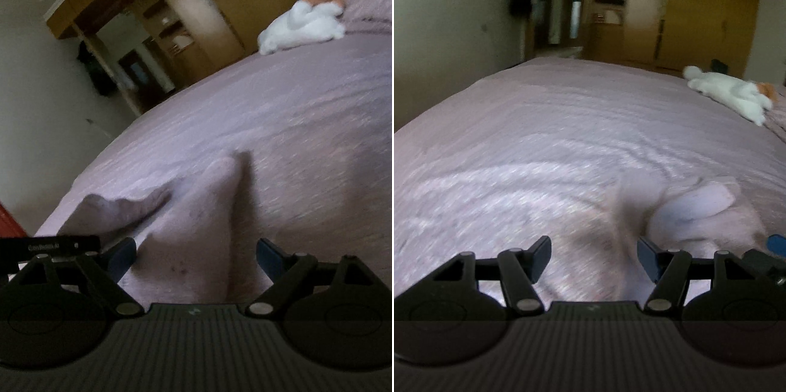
- Roughly how far is the white plush toy seen at (729,90) from the surface at (588,40) in the actual scene in cm? Round it.
- Approx. 240 cm.
- Find the depth of the pink flowered bedspread seen at (530,150). (in cm) Round it.
- Approx. 40 cm.
- camera distance: the white plush toy seen at (729,90) less than the surface at (601,268)? Reply YES or NO.
- NO.
- Measure the pink flowered bedspread seen at (530,150) to the surface at (601,268), straight line. (in cm) Round it.
- Approx. 26 cm.
- How far away from the viewer does the surface at (433,252) sit in cm? Round it.
- Approx. 22 cm.
- Let me know whether the surface at (588,40) is farther from the camera than 400 cm. Reply YES or NO.
- NO.
